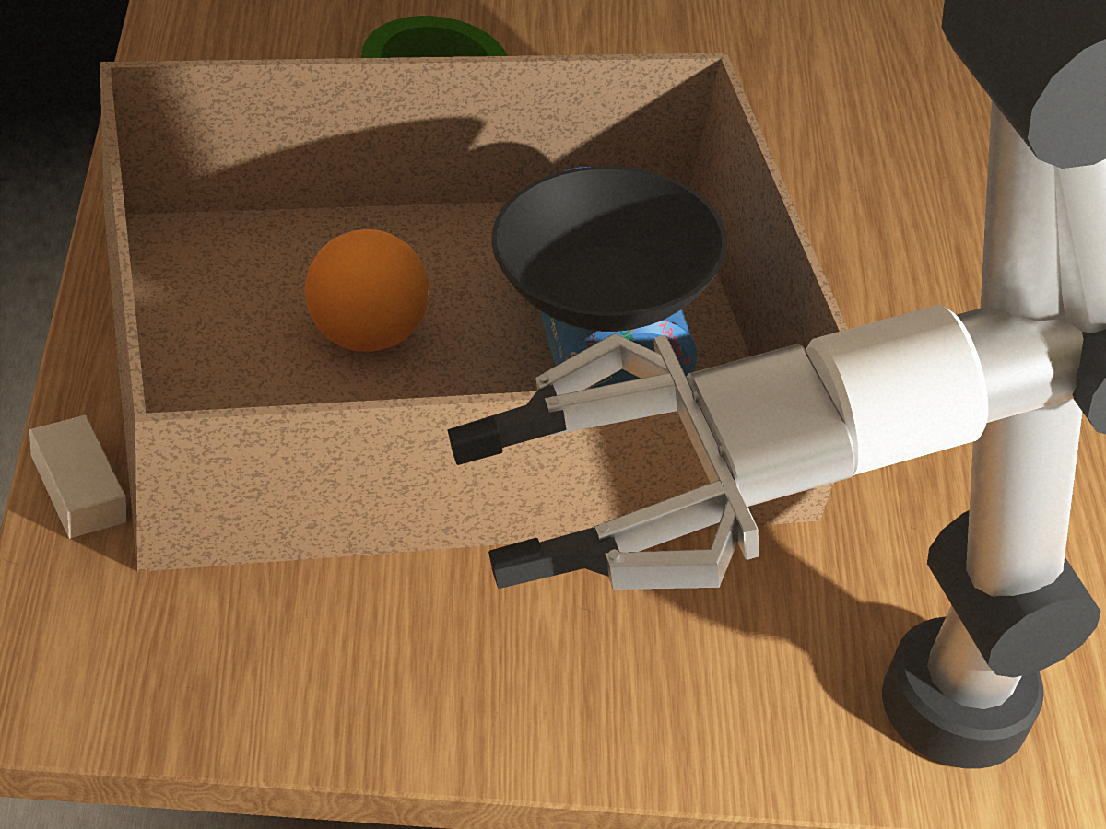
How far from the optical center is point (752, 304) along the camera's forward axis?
127.4 centimetres

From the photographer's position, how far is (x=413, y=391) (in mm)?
1221

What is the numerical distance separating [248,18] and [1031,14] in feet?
2.796

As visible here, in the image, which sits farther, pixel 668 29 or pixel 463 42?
pixel 668 29

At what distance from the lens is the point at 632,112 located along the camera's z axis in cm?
132.3

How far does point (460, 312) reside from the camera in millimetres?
1276

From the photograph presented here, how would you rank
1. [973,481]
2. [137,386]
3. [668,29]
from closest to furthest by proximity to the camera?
[973,481] → [137,386] → [668,29]

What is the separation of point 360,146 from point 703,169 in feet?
0.763

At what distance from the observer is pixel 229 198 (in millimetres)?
1305

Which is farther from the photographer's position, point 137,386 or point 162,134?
point 162,134

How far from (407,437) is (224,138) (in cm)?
30.4

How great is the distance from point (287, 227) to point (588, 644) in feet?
1.221

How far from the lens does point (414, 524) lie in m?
1.121

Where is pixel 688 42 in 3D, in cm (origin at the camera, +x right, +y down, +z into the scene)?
(10.2, -28.2, 152.1)

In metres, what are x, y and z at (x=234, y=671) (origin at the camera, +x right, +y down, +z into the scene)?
(-0.169, 0.137, 1.064)

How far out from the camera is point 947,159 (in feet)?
4.803

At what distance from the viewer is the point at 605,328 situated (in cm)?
112.6

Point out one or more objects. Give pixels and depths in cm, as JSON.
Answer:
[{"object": "box", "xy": [77, 476], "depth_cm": 111.1}]
